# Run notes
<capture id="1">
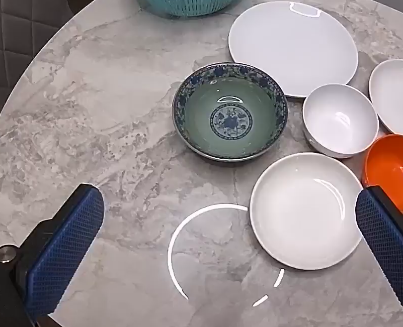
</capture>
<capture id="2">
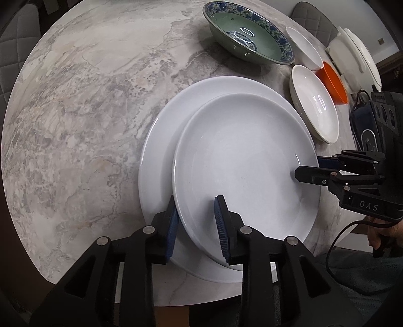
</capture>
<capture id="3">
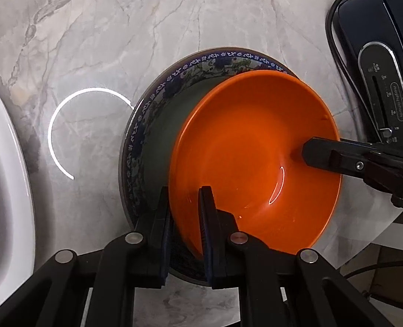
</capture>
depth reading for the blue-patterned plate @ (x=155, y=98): 110 mm.
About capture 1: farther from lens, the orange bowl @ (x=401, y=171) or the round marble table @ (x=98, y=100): The round marble table.
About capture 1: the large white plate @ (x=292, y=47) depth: 484 mm.
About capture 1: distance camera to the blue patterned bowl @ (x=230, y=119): 432 mm.
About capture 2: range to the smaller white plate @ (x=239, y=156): 147 mm.
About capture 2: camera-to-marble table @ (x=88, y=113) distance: 128 mm.
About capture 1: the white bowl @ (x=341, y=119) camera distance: 417 mm.
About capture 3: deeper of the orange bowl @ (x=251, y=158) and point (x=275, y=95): The orange bowl @ (x=251, y=158).
